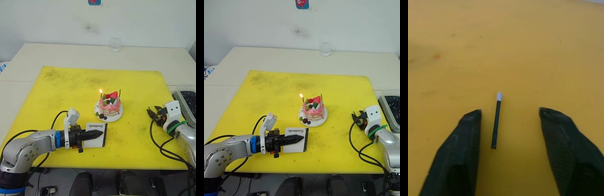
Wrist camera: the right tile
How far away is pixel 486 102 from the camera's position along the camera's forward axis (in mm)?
110

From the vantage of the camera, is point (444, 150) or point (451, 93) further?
point (451, 93)

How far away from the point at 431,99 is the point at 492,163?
0.061m

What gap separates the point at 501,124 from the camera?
10.0 centimetres

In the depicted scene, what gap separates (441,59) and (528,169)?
0.114m

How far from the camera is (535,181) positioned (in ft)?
0.259

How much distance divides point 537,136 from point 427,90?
8.4cm

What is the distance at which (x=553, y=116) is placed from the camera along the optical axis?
0.276 feet

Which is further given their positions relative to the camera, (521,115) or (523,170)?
(521,115)

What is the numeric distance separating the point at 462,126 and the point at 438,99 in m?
0.044

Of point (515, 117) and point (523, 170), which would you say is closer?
point (523, 170)

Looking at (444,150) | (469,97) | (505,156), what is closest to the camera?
(444,150)

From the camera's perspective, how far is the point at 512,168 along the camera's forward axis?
0.272 feet

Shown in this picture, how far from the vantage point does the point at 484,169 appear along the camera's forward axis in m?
0.081

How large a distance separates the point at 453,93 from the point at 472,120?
4.2 cm

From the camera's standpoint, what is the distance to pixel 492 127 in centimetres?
9.8

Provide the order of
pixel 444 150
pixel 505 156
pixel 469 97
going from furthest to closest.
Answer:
pixel 469 97 > pixel 505 156 > pixel 444 150

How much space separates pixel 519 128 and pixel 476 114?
0.092ft

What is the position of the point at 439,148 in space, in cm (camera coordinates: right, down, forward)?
(-2.8, 2.1, 6.5)

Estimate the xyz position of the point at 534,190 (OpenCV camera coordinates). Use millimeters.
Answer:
(13, 44, 76)

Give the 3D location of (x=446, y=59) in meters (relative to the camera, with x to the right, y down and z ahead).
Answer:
(-0.053, -0.035, 0.139)

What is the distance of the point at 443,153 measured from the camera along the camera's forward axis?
6.2 cm

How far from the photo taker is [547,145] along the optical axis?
0.088 meters
